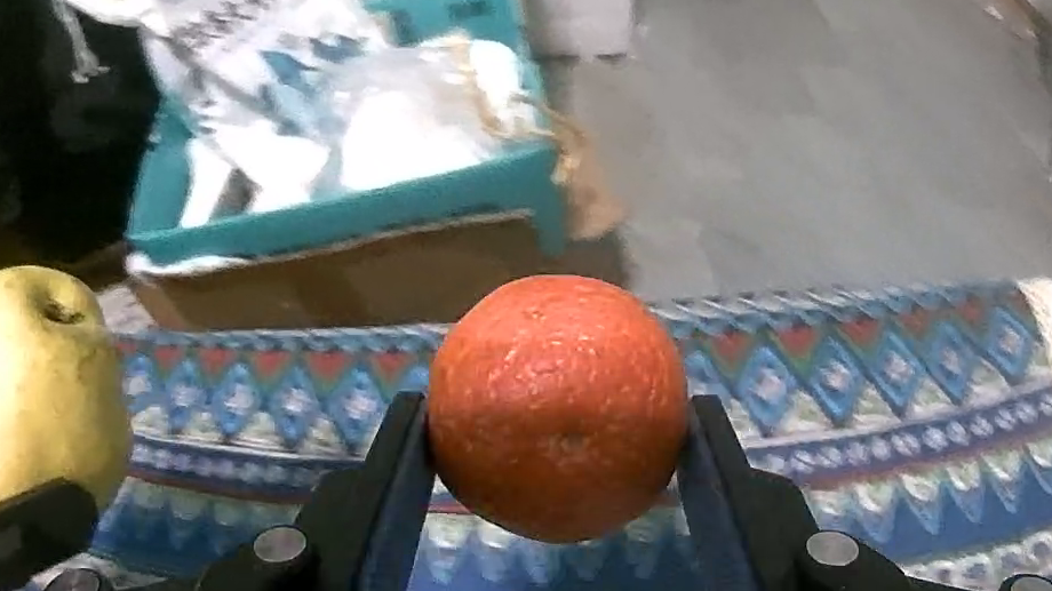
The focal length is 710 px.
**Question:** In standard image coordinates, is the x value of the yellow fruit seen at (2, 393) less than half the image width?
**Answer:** Yes

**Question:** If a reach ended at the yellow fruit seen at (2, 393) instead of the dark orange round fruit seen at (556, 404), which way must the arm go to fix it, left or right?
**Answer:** Right

